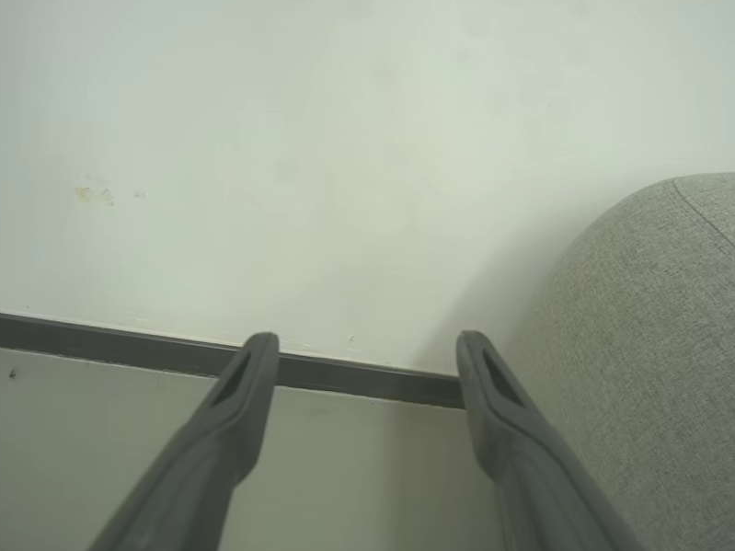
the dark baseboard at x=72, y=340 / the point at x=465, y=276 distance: 41.2 cm
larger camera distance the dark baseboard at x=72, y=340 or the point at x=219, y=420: the dark baseboard at x=72, y=340
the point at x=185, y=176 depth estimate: 37.1 cm
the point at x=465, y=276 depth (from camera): 39.9 cm
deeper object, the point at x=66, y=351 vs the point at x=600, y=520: the point at x=66, y=351
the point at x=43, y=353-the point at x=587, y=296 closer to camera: the point at x=587, y=296
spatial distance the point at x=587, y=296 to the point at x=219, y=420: 23.9 cm
